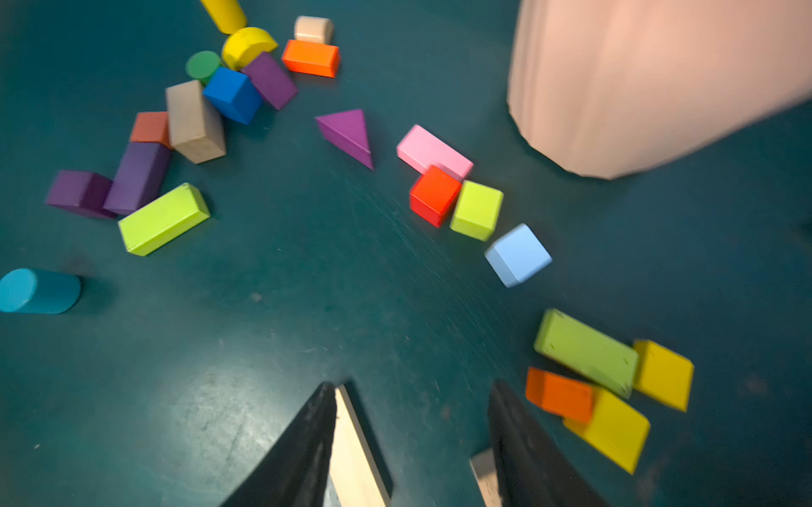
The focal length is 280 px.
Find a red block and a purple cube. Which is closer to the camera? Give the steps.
Red block: at (432, 196), depth ≈ 21.9 cm
Purple cube: at (272, 81), depth ≈ 27.1 cm
Comparison: 21.9 < 27.1
Closer: red block
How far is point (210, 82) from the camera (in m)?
0.25
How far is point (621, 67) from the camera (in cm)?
16.7
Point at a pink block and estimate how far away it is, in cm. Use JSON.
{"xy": [421, 150], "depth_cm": 24.7}
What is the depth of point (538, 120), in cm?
23.3
